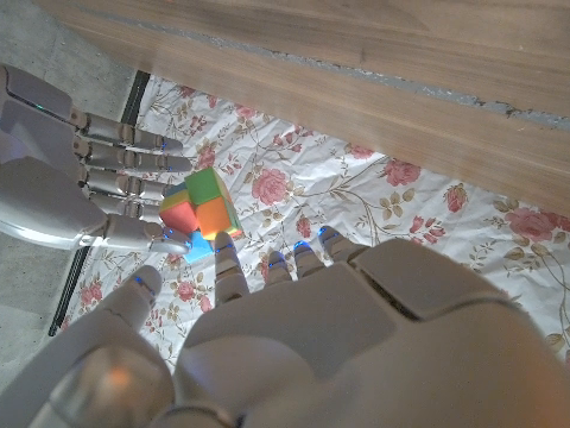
What is the depth value of the cube at (x=201, y=208) in centimeters? Number only. Answer: 20.4
What's the distance from my viewpoint to the point at (x=127, y=206) in centimeters? Number only. Answer: 23.2
i need the depth for the point at (x=40, y=295)
Measure in centimeters. Number only. Answer: 81.2
